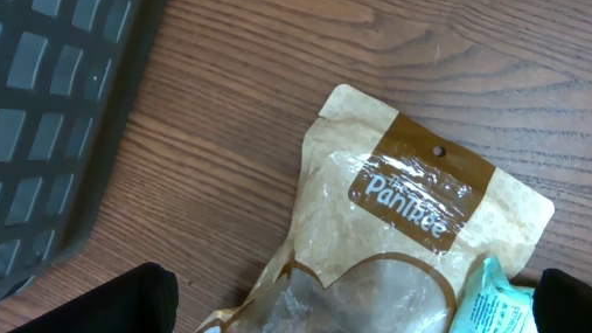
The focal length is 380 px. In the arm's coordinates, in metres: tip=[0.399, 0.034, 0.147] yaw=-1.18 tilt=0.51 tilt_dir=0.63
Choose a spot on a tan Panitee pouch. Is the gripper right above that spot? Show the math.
Tan Panitee pouch: pixel (409, 209)
Spot straight below the gripper: (378, 218)
Error right in the image ≈ 0.018 m
Error up in the image ≈ 0.006 m
Image right, in the arm's axes = (cos(yaw), sin(yaw)) = (cos(-1.18), sin(-1.18)) = (0.381, -0.925)
Image up, in the arm's axes = (-sin(yaw), cos(yaw)) = (0.925, 0.381)
Move = error right × image right + error up × image up = 0.018 × (0.381, -0.925) + 0.006 × (0.925, 0.381) = (0.012, -0.014) m
New position = tip + move = (0.399, 0.034) + (0.012, -0.014) = (0.411, 0.020) m
Length of the move = √(0.012² + (-0.014)²) = 0.018 m
Lined up (within 0.02 m)? 0.018 < 0.02, so yes
